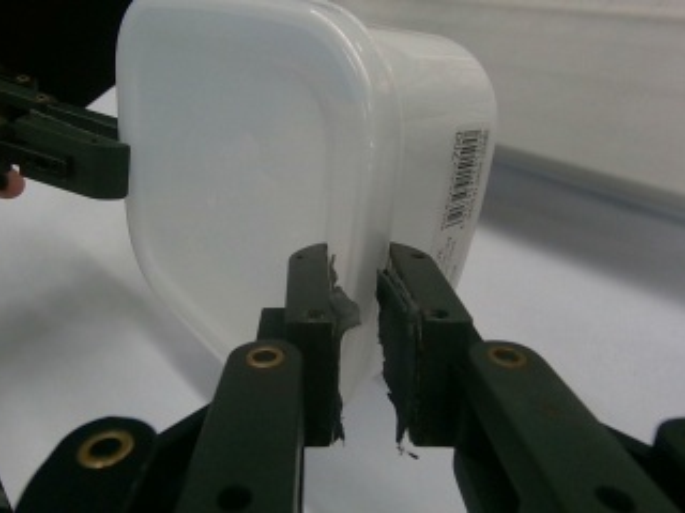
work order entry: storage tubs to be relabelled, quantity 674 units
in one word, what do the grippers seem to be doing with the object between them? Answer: holding
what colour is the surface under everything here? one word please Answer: white
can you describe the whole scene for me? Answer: a translucent white plastic tub with rounded corners is tipped up on a pale surface, with a barcode on one side. dark gripper jaws with worn, ragged pads reach in from the bottom, and another dark gripper touches the tub from the left. a bit of a fingertip shows at the left edge.
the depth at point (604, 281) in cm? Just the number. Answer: 21.0
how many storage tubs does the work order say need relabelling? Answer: the work order says 674 units need relabelling.
